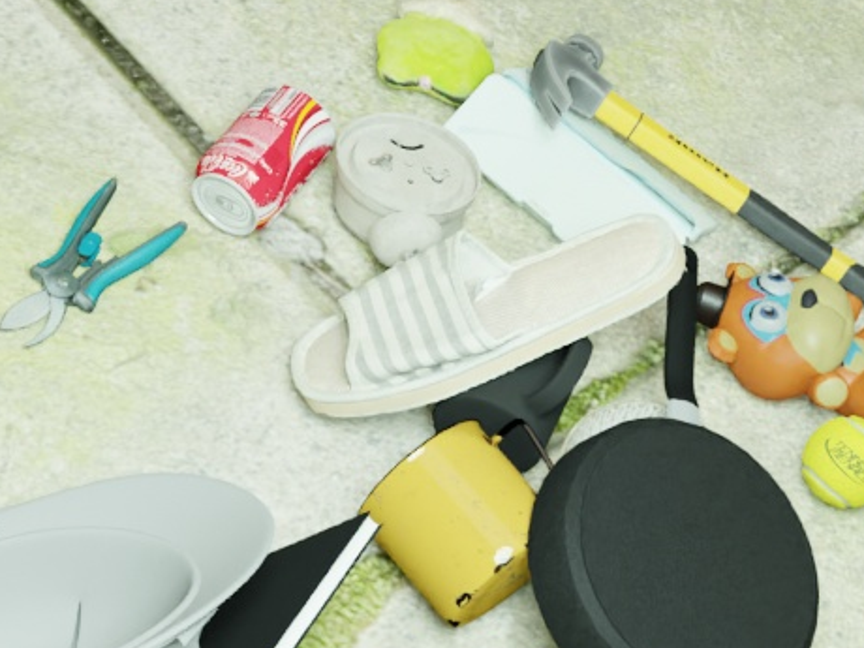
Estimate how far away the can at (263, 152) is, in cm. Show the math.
Endpoints: (313, 98), (208, 222)
Real span ≈ 11.4 cm
Apparent span = √((313 - 208)² + (222 - 98)²) = 162 px
Focal length ≈ 1720 px
Depth = focal length × real span / apparent span = 1720 × 11.4 / 162 = 121.0 cm
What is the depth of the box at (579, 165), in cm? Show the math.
Endpoints: (485, 79), (694, 241)
Real span ≈ 20.1 cm
Apparent span = √((694 - 485)² + (241 - 79)²) = 264 px
Depth = focal length × real span / apparent span = 1720 × 20.1 / 264 = 131.0 cm
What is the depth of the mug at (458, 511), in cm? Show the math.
Endpoints: (407, 454), (515, 591)
Real span ≈ 11.0 cm
Apparent span = √((515 - 407)² + (591 - 454)²) = 174 px
Depth = focal length × real span / apparent span = 1720 × 11.0 / 174 = 108.7 cm
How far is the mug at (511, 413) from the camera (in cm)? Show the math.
Endpoints: (432, 421), (592, 350)
Real span ≈ 11.7 cm
Apparent span = √((592 - 432)² + (421 - 350)²) = 175 px
Depth = focal length × real span / apparent span = 1720 × 11.7 / 175 = 115.0 cm
